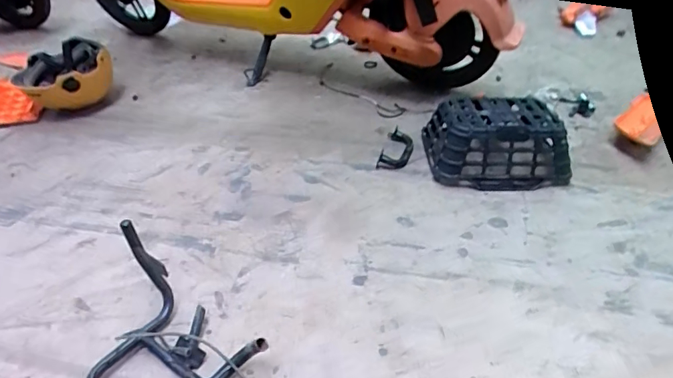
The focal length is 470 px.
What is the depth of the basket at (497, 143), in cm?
110.6
